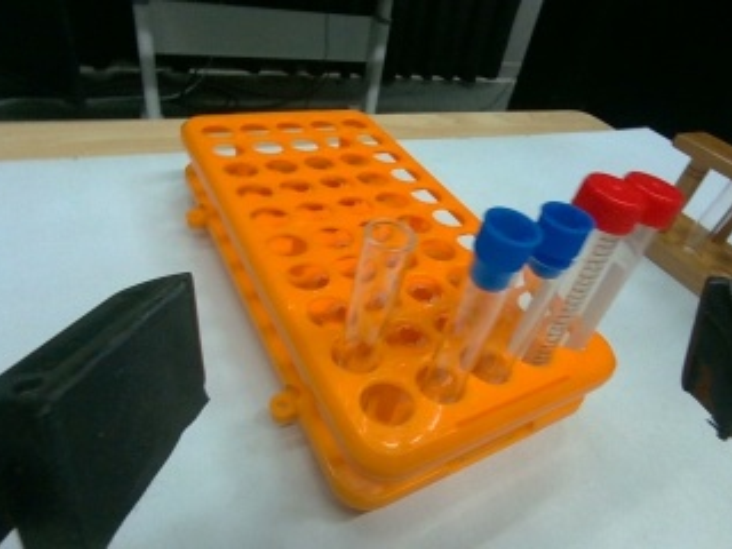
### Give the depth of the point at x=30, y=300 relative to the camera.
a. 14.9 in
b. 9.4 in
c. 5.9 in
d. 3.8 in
b

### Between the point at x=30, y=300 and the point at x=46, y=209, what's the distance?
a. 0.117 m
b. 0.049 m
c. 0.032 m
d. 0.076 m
d

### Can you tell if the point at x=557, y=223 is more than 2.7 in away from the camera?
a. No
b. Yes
b

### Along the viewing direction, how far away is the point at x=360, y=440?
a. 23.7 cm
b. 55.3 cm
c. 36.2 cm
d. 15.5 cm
d

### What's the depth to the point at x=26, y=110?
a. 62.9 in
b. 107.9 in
a

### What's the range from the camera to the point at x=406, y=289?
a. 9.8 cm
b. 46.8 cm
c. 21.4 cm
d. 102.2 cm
c

